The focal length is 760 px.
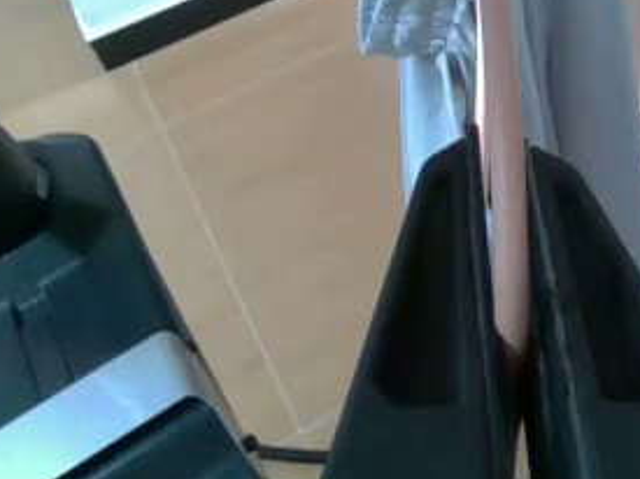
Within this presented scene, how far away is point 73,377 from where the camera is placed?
0.484 metres

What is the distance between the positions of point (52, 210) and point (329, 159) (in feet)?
3.417

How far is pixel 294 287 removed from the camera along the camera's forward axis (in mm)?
1419

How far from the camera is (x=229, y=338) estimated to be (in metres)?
1.398

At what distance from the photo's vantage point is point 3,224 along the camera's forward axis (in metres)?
0.530

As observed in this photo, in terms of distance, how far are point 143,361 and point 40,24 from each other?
184.7 centimetres

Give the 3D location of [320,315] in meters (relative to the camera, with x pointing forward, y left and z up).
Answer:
(1.373, -0.004, -0.134)

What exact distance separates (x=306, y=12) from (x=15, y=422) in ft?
5.023

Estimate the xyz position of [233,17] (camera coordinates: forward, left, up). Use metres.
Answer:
(1.899, 0.207, 0.546)

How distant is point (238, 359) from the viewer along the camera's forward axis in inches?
54.01

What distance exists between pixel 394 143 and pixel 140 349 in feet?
3.734

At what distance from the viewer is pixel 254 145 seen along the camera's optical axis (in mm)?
1640

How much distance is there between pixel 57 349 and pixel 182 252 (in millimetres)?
1043

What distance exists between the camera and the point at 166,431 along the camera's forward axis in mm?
447

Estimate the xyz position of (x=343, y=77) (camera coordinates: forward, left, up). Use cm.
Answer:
(169.1, -5.4, 35.9)

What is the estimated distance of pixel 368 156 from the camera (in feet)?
5.064

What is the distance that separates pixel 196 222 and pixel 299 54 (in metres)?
0.480

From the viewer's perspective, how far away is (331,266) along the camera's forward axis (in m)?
1.423
